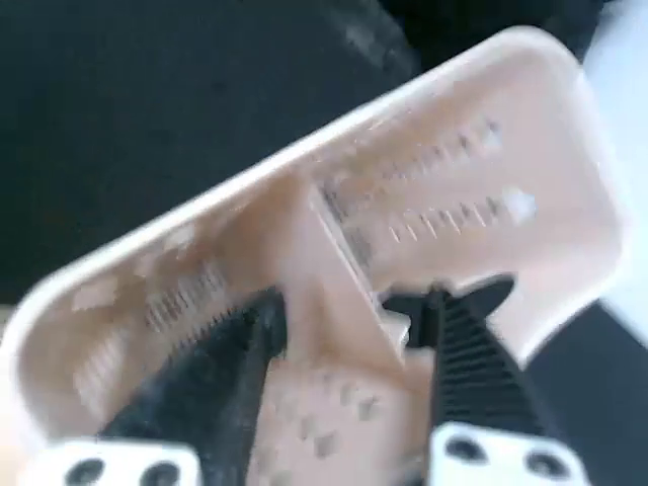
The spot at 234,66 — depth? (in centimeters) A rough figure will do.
Estimated at 26 cm.

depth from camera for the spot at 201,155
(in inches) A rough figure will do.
10 in.

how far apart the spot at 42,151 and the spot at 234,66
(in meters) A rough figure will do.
I get 0.11 m.

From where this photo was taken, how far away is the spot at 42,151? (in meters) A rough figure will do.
It's roughly 0.22 m from the lens.

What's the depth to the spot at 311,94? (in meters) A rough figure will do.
The depth is 0.28 m.

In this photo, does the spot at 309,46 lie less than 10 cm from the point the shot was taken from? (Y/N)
N

